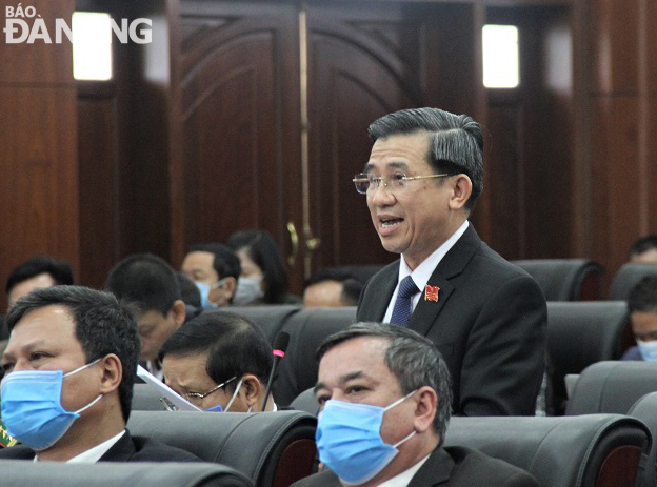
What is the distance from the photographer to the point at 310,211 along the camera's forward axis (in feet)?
52.4

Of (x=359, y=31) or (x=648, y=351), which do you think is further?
(x=359, y=31)

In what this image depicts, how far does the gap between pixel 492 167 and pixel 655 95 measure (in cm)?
118

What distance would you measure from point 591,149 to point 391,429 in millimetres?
12566

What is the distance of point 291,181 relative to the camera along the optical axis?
15.8 m

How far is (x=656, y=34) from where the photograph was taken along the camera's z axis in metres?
16.8

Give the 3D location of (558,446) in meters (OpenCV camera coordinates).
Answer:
(0.42, 0.37, 4.66)

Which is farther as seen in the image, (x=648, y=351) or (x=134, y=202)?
(x=134, y=202)

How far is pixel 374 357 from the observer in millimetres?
4668

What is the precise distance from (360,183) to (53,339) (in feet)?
2.70

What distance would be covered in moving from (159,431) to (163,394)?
69 centimetres

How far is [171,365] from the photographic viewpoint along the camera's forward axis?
21.1 ft

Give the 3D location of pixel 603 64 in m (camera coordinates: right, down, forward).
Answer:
(1.81, -1.18, 16.92)

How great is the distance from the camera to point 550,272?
43.0 ft

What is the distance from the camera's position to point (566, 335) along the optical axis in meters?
10.5

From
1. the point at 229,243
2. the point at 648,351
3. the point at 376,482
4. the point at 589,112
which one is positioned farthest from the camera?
the point at 589,112

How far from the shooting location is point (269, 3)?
51.9 feet

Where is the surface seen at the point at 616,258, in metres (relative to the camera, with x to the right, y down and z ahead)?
(1.91, 0.10, 17.00)

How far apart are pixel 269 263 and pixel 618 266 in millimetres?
4103

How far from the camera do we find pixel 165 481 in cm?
303

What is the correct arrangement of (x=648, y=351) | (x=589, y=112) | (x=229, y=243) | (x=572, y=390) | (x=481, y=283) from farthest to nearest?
1. (x=589, y=112)
2. (x=229, y=243)
3. (x=648, y=351)
4. (x=572, y=390)
5. (x=481, y=283)

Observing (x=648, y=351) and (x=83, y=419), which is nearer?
(x=83, y=419)

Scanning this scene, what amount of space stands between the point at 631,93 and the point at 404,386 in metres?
12.5
